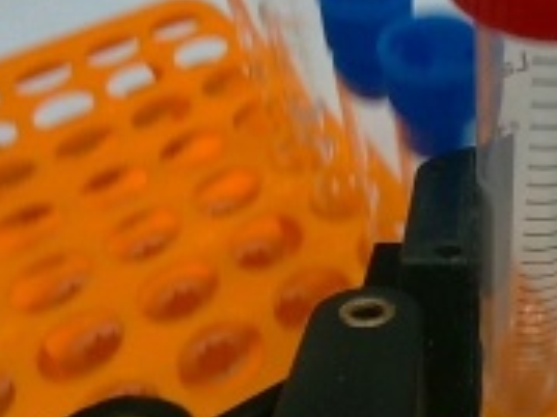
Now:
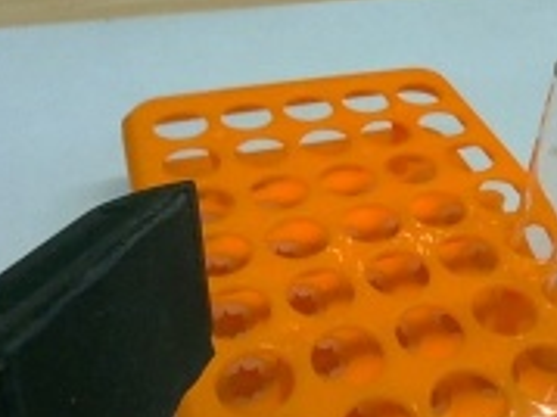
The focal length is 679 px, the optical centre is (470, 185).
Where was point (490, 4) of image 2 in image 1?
out of view
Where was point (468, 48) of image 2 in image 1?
out of view
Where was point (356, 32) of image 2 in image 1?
out of view
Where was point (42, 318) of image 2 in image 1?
on the gripper
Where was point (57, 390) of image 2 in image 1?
on the gripper
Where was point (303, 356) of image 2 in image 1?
[25, 363]
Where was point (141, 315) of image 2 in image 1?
on the gripper
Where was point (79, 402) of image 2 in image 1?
on the gripper
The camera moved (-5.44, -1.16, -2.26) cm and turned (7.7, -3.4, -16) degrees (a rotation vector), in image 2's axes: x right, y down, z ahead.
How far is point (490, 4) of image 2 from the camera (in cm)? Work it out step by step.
In image 1: out of view, so can't triangulate
Depth ≈ 47.2 cm
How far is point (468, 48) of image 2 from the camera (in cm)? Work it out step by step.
In image 1: out of view, so can't triangulate
Depth ≈ 41.4 cm
